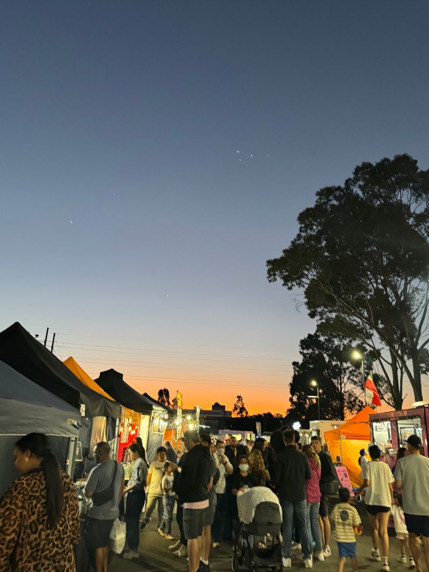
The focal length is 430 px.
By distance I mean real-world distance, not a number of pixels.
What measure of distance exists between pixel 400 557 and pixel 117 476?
492 cm

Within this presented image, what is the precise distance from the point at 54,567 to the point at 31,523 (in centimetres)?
31

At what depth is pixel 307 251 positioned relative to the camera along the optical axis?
19513 millimetres

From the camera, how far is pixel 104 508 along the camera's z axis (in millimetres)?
5102

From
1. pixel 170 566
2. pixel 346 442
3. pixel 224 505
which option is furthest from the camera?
pixel 346 442

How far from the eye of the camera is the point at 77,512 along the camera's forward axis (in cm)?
285

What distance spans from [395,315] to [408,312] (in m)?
0.55

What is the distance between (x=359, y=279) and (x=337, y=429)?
6423 millimetres

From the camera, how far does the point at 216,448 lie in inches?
352

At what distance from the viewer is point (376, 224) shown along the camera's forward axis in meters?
18.1

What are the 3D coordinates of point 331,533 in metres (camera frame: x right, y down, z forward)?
(2.56, 5.39, 9.19)

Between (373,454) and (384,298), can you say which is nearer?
(373,454)

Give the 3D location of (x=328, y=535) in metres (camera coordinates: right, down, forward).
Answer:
(1.97, 4.30, 7.28)

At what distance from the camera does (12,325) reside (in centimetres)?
782

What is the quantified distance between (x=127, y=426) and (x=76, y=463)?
173 inches

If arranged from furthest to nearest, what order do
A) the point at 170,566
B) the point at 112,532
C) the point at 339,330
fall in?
the point at 339,330
the point at 170,566
the point at 112,532

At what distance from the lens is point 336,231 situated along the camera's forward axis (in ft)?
62.4

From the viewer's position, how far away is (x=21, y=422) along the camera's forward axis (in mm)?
4407

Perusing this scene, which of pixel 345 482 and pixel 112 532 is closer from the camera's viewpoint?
pixel 112 532

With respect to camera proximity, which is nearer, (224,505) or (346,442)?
(224,505)

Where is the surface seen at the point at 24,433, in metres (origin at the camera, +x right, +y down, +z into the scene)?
(-1.96, 1.52, 4.41)

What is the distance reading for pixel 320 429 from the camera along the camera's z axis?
18.6 m

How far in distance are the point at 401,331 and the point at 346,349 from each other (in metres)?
5.54
